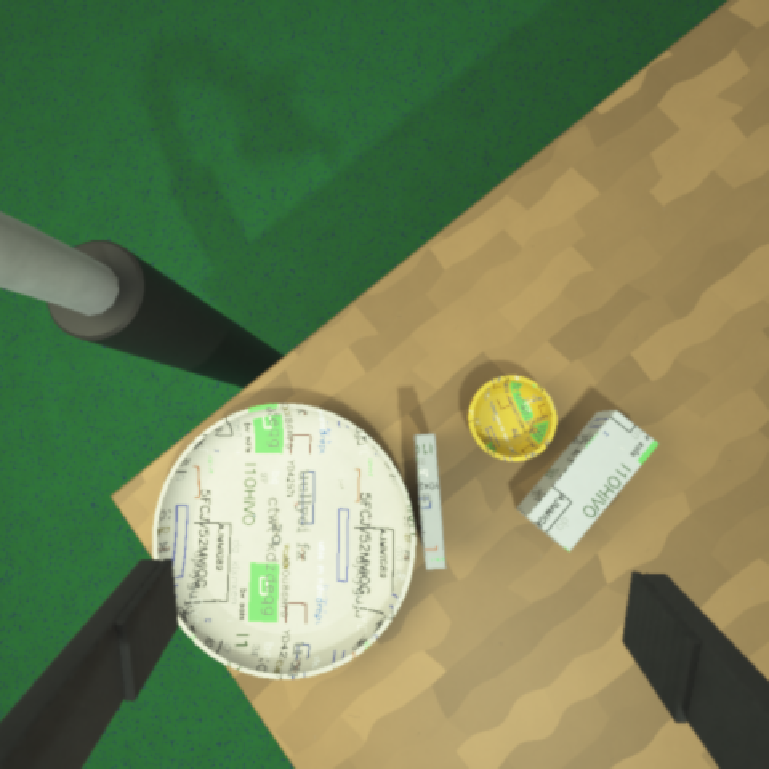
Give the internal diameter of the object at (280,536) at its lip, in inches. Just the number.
7.9

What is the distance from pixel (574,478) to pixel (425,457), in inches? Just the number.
4.4

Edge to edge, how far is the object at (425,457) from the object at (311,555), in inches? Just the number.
0.2

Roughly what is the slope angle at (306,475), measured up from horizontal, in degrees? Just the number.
0

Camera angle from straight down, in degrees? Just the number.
7

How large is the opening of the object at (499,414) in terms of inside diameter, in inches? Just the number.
2.3

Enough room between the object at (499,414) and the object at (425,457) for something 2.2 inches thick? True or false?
false

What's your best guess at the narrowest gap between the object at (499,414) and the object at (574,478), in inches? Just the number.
0.7

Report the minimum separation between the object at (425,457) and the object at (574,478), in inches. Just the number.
2.5

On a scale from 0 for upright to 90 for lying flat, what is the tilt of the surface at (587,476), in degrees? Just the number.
90

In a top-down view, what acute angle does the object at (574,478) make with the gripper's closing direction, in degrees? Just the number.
50

